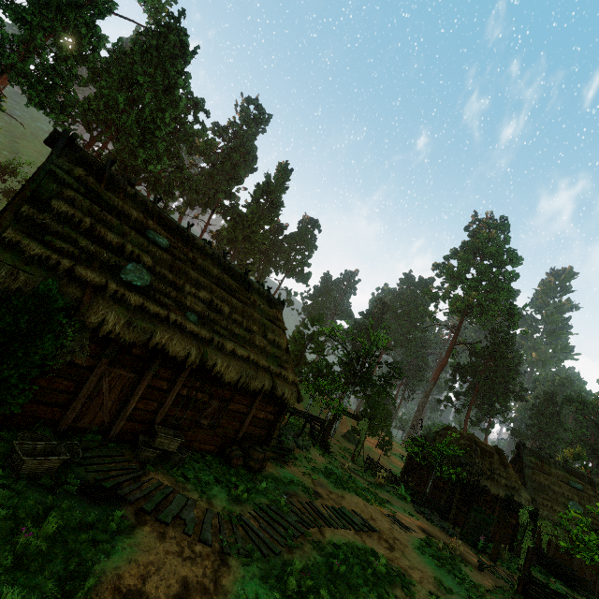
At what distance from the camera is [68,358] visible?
8.00 meters

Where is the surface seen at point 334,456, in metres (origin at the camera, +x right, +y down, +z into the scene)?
(2.83, 12.62, 24.11)

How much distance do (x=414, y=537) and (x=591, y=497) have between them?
2127 cm

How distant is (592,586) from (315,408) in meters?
33.8

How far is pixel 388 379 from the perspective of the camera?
117 ft

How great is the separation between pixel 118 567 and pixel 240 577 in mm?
2603

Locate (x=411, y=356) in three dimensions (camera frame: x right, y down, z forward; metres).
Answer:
(26.47, 13.40, 70.88)

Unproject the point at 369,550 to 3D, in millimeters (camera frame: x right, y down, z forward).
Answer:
(2423, 8731, 10406)

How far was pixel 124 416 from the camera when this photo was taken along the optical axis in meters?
9.23

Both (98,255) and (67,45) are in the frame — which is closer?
(98,255)

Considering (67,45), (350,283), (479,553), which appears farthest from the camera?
(350,283)

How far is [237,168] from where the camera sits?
48250mm

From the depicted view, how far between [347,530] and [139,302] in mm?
11244

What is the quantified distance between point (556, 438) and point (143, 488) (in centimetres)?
7321

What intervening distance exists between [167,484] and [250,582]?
10.8 ft

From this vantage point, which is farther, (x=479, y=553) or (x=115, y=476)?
(x=479, y=553)

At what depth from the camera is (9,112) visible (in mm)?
65375

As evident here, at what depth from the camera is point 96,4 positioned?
26.3 metres

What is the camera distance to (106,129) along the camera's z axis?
31.0m

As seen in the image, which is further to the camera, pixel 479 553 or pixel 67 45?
pixel 67 45

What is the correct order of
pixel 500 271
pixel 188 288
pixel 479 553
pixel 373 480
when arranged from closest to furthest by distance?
pixel 188 288
pixel 479 553
pixel 373 480
pixel 500 271

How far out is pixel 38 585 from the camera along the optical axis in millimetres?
4312

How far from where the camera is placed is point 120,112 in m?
28.9
